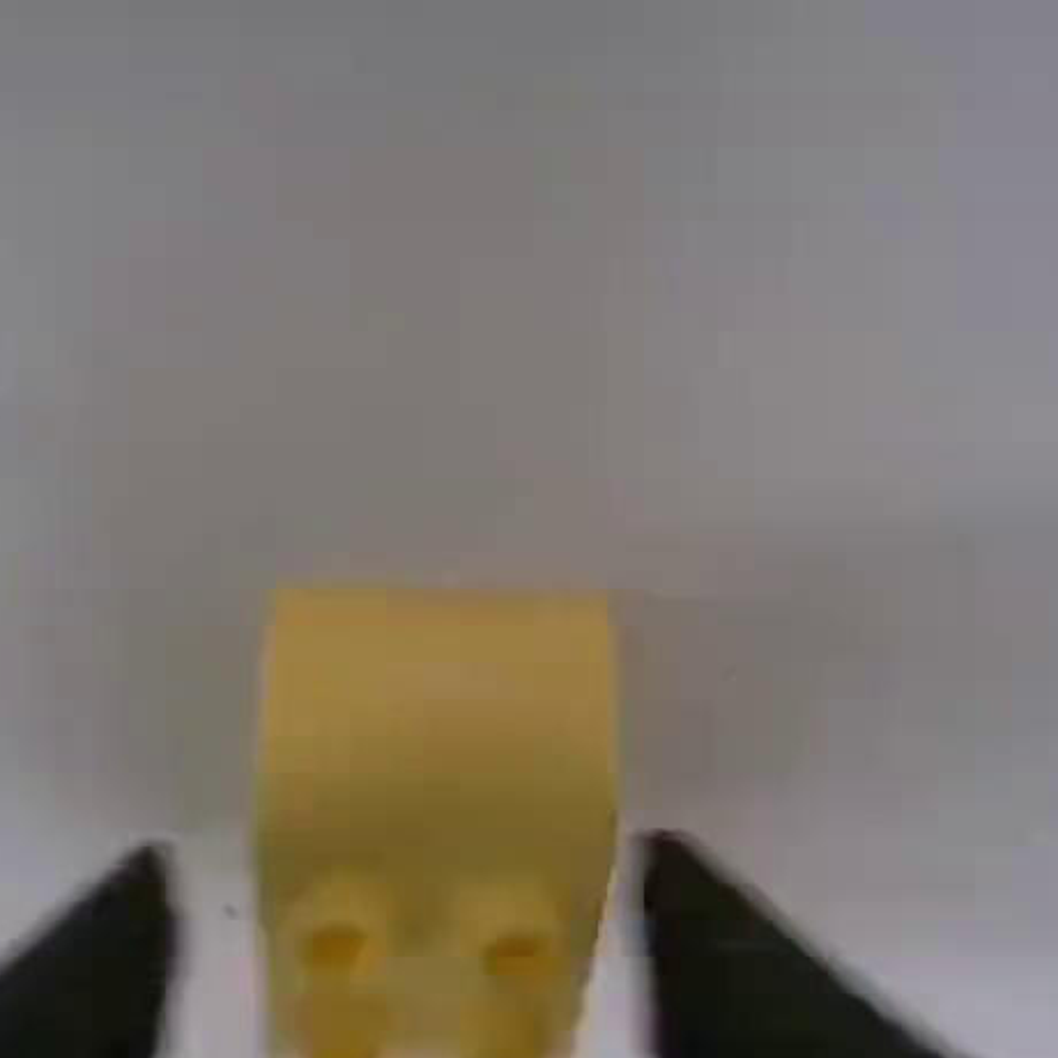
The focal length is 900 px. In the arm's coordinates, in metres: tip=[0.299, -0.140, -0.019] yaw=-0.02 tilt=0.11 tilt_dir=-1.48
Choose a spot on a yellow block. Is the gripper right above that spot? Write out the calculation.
Yellow block: at (433, 785)
Where the gripper would land: (410, 886)
Error right in the picture ≈ 0.003 m
Error up in the picture ≈ 0.024 m
Picture right, in the arm's axes = (cos(yaw), sin(yaw)) = (cos(-0.02), sin(-0.02)) = (1.000, -0.020)
Picture up, in the arm's axes = (-sin(yaw), cos(yaw)) = (0.020, 1.000)
Move = error right * picture right + error up * picture up = 0.003 * (1.000, -0.020) + 0.024 * (0.020, 1.000) = (0.003, 0.024) m
Target = tip + move = (0.299, -0.140) + (0.003, 0.024) = (0.302, -0.116) m
Length of the move = sqrt(0.003^2 + 0.024^2) = 0.024 m
Lined up (within 0.02 m)? 0.024 >= 0.02, so no
